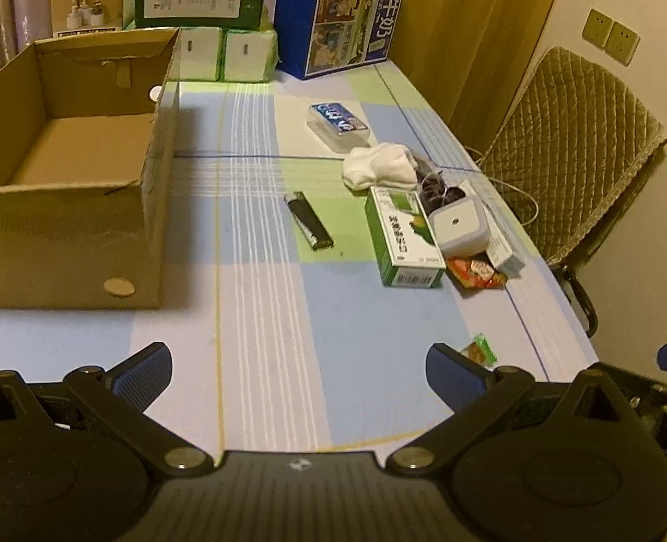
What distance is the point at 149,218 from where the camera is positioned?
239 mm

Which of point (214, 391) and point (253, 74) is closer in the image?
point (214, 391)

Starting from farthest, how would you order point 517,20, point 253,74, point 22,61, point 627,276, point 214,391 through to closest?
point 517,20
point 627,276
point 253,74
point 22,61
point 214,391

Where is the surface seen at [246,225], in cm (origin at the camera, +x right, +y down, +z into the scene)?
(-8.6, -4.5, 38.1)

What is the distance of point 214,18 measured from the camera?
48.8cm

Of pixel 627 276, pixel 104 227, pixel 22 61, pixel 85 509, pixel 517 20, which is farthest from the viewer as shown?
pixel 517 20

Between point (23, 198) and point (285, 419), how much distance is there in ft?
0.75

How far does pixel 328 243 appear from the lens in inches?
15.05

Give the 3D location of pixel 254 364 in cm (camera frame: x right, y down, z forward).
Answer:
(-5.9, 7.1, 28.6)

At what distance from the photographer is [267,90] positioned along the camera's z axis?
0.58 meters

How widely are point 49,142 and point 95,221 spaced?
1.058 feet

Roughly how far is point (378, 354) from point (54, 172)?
0.41 m

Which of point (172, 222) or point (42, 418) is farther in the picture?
point (172, 222)

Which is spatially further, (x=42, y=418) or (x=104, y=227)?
(x=104, y=227)

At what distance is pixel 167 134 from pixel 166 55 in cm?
17.4

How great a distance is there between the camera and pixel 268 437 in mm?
251

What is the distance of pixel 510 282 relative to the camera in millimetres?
411

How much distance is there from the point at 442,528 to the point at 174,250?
1.116ft

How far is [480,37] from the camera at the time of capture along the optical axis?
833 mm

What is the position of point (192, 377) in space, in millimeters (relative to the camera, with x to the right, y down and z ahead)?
(-102, 79, 265)

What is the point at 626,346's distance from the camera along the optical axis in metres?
0.73

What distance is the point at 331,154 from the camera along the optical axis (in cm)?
49.6

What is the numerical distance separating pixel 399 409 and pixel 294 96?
19.80 inches
